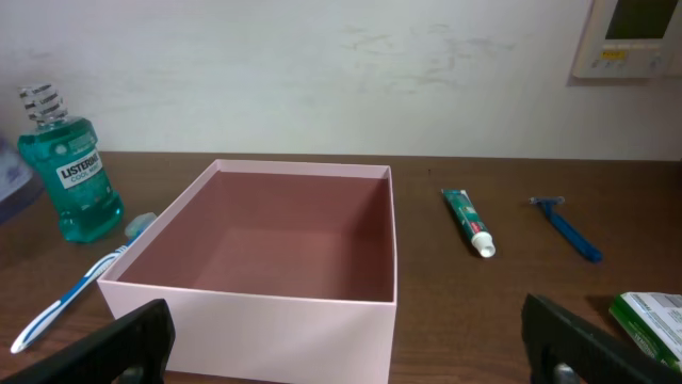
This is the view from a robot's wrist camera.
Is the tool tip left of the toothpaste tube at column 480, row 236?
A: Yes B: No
A: Yes
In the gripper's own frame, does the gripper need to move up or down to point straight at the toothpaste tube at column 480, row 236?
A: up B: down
B: down
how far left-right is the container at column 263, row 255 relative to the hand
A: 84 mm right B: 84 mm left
B: 84 mm left
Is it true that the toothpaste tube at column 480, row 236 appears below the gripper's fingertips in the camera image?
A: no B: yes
A: no
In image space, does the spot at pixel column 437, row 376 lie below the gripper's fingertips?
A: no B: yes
B: yes
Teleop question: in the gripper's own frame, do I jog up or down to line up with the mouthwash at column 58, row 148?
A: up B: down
B: down
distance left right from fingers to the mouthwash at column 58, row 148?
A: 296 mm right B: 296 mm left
B: 296 mm left
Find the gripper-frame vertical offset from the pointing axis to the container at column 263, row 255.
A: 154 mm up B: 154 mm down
B: 154 mm down
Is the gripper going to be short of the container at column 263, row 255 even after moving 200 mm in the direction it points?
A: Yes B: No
A: Yes
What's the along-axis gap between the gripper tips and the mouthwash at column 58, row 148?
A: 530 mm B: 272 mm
B: 272 mm
